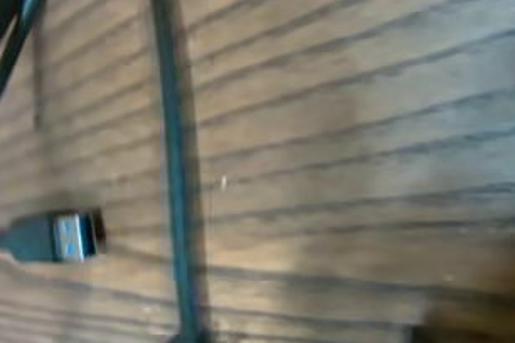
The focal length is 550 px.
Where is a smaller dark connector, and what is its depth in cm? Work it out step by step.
Location: (54, 236)
Edges: (53, 212), (53, 261)
Size in the image = 261 - 212 = 49 px
Real size ≈ 1.4 cm
Distance from the camera = focal length · real size / size in the image = 550 · 1.4 / 49 = 15.7 cm
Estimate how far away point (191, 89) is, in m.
0.13
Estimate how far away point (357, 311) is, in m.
0.11
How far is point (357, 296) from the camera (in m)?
0.11
